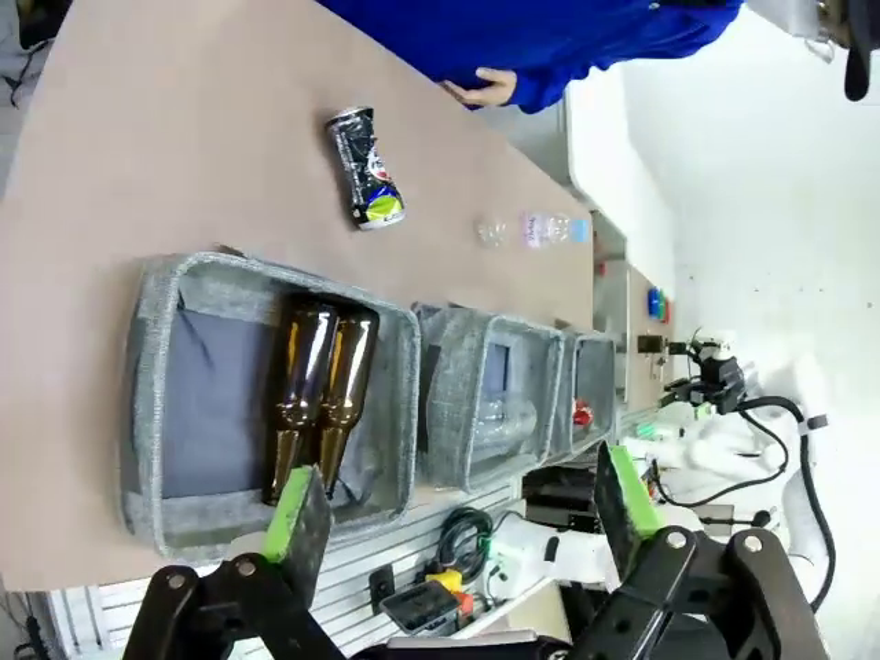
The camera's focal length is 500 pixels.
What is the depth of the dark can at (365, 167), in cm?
53.4
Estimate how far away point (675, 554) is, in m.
0.088
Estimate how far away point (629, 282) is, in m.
1.962
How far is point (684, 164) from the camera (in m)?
2.809
